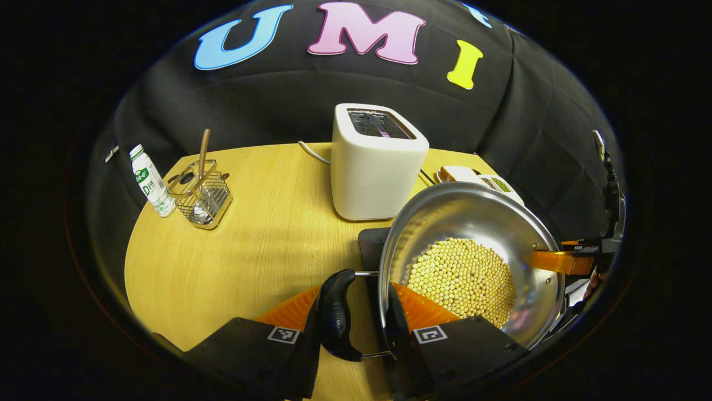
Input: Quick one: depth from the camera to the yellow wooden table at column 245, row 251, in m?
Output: 0.24
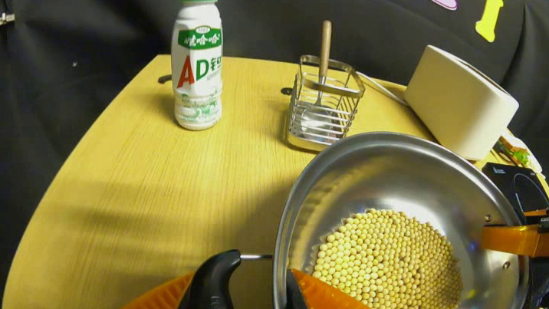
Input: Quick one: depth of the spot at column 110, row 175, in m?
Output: 0.22
